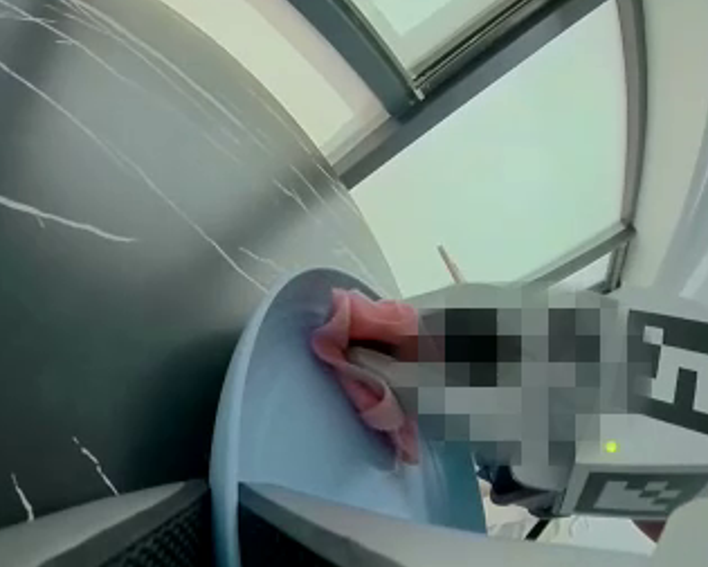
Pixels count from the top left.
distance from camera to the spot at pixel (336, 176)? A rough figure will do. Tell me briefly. The spot at pixel (336, 176) sits about 50 cm away.
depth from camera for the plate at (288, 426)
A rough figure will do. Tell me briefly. It's about 14 cm away.
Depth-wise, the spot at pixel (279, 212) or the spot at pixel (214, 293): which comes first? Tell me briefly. I'd say the spot at pixel (214, 293).
